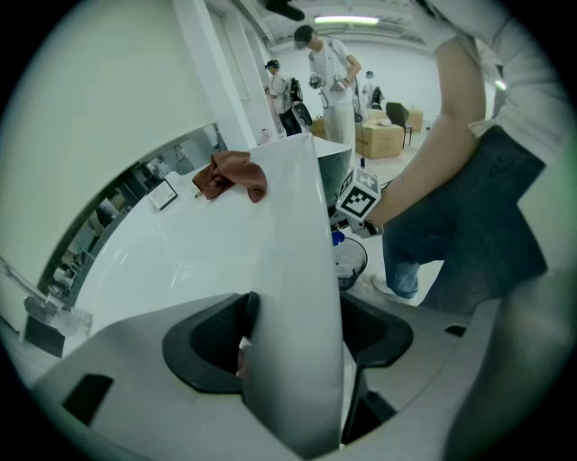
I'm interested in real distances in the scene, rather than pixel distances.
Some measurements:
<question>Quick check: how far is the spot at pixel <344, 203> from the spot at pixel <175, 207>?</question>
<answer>about 40.1 cm</answer>
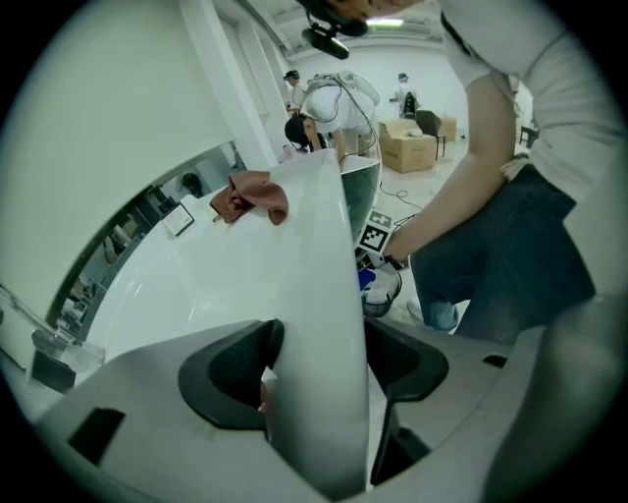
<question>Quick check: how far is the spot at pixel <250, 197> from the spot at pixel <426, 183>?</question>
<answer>about 216.6 cm</answer>
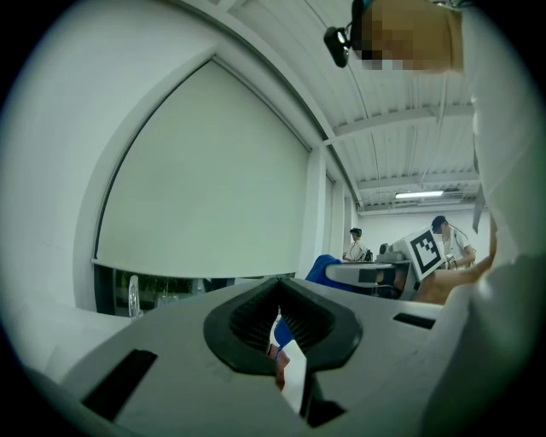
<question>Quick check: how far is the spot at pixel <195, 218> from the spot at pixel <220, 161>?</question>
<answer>about 38.0 cm</answer>
